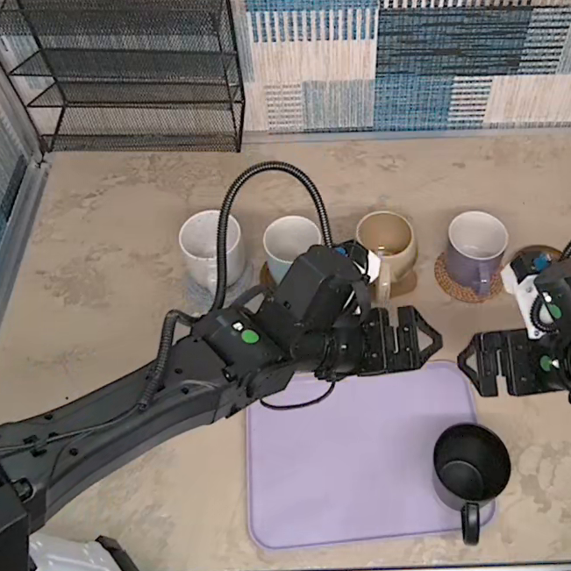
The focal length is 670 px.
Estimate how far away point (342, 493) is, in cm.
82.0
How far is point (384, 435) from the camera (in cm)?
87.2
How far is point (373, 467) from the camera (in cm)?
84.4
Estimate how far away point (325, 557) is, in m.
0.79
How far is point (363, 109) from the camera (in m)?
1.22
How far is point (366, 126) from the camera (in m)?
1.26
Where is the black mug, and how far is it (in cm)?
(472, 463), 83.8 cm
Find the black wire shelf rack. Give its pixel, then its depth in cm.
(101, 52), 111.5 cm
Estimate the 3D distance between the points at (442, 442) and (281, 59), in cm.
67.8
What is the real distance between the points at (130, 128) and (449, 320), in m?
0.68
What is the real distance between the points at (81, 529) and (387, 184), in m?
0.68
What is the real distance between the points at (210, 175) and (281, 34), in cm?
27.3
